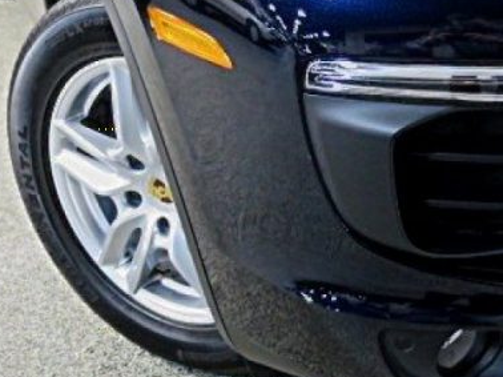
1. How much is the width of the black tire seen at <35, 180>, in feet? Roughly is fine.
1
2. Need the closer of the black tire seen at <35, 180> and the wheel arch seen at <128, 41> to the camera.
wheel arch
